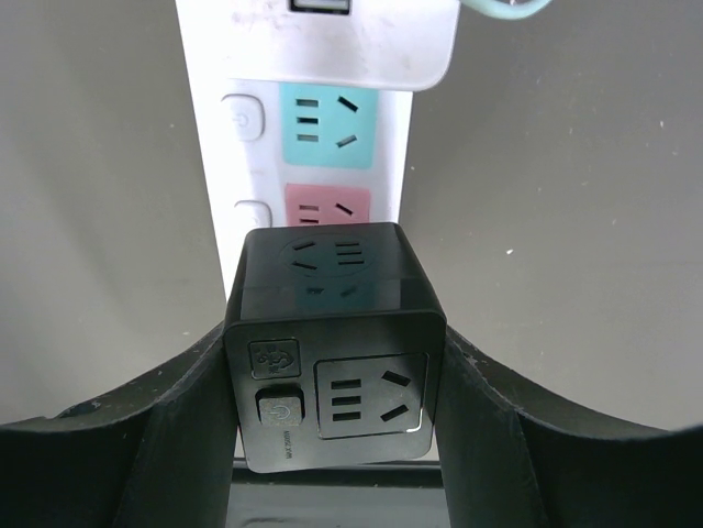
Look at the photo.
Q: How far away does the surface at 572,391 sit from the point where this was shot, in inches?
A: The surface at 572,391 is at a depth of 10.7 in.
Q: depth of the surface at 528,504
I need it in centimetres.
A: Along the camera's viewing axis, the surface at 528,504 is 6.7 cm out.
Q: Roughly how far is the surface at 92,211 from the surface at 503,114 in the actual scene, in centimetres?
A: The Euclidean distance from the surface at 92,211 to the surface at 503,114 measures 20.2 cm.
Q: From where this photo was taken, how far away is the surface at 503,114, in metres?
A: The estimated depth of the surface at 503,114 from the camera is 0.175 m.
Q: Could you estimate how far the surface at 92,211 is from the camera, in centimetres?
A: The distance between the lens and the surface at 92,211 is 21.8 cm.
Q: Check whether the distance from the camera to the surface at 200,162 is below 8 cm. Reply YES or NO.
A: NO
